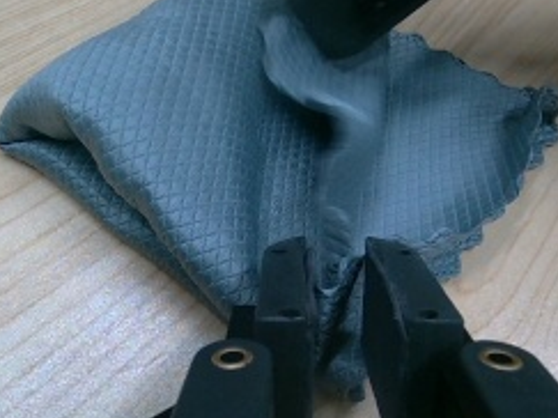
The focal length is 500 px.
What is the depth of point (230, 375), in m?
0.066
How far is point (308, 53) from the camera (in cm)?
13.2
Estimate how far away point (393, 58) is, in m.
0.165
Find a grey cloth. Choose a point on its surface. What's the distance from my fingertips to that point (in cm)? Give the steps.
Where the fingertips would meet: pixel (329, 286), depth ≈ 11.4 cm
Grey cloth: pixel (230, 143), depth ≈ 10.3 cm
Ahead = object depth - fingertip depth = 10.3 - 11.4 = -1.1 cm
Right of the fingertips ≈ -2.1 cm
Down from the fingertips ≈ -3.0 cm
Distance = √(ahead² + right² + down²) = √((-1.1)² + (-2.1)² + (-3.0)²) = 3.8 cm
